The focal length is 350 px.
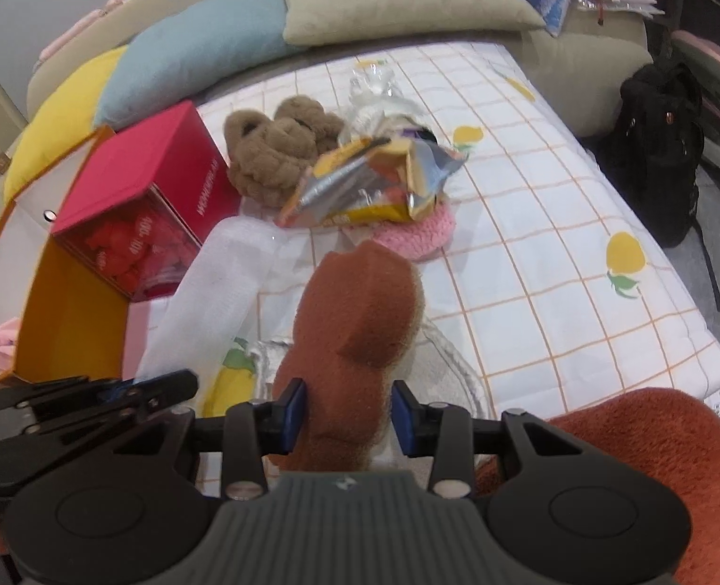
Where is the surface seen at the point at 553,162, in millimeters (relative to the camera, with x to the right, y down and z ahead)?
(191, -130, 294)

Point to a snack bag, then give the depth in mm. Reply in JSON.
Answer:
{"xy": [368, 185], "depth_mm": 226}

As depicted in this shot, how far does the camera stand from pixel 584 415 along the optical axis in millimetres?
150

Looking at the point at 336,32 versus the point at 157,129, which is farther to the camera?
the point at 336,32

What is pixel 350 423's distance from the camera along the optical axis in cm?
11.4

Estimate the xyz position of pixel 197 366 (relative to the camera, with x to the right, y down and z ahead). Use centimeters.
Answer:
(-10.1, 4.6, 20.1)

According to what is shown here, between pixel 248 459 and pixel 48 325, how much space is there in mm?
244

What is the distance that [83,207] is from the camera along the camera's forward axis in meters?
0.20

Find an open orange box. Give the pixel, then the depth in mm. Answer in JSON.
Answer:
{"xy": [71, 312], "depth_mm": 215}

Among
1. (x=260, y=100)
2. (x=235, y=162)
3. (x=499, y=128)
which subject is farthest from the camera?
(x=260, y=100)

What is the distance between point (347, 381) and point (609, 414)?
134 millimetres

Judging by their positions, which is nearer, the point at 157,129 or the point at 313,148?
the point at 157,129

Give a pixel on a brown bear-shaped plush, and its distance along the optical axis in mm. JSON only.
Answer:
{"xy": [359, 312], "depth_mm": 121}

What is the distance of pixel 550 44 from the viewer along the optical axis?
0.50 m

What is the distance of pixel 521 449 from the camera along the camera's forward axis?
6.6 centimetres

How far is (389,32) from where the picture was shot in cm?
46.7

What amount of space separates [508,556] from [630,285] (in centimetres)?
27.2

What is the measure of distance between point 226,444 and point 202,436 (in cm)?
1.5

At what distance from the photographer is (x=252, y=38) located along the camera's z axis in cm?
46.6

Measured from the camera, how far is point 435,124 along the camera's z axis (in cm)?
34.8

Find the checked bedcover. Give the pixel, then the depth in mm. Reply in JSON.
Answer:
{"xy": [566, 270], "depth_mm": 240}
